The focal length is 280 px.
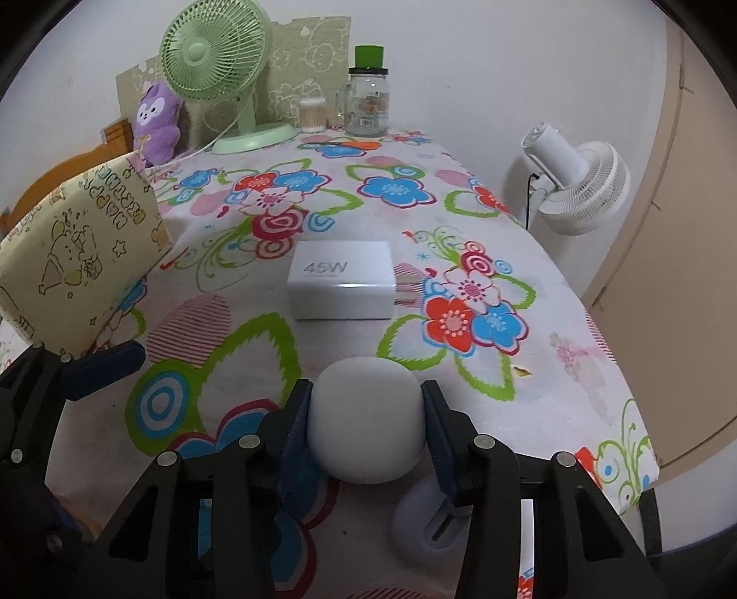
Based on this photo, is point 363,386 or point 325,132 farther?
point 325,132

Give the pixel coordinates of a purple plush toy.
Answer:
[155,122]

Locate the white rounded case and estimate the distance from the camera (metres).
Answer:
[366,419], 0.098 metres

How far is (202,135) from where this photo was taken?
1.607ft

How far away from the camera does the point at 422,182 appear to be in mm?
296

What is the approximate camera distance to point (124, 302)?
0.160m

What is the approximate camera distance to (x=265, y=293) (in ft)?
0.554

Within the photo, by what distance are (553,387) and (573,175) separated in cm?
59.8

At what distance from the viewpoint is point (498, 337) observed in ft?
0.495

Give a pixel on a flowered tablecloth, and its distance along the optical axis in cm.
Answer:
[576,369], 13.5 cm

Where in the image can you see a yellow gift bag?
(78, 263)

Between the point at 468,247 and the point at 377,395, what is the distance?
6.09 inches

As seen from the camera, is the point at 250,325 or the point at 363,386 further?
the point at 250,325

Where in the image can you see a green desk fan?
(217, 51)

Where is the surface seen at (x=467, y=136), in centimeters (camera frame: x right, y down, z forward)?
(25.1, -44.4, 56.7)

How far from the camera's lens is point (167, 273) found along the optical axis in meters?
0.181

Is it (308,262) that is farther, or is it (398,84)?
(398,84)

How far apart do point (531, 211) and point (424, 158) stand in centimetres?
37.5

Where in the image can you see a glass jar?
(367, 104)

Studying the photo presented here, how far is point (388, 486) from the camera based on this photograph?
9.9cm

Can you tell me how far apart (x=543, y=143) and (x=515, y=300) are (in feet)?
1.707

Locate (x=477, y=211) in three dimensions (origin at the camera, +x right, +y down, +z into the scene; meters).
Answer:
(0.112, -0.105, 0.256)

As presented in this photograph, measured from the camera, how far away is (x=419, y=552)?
7.3cm
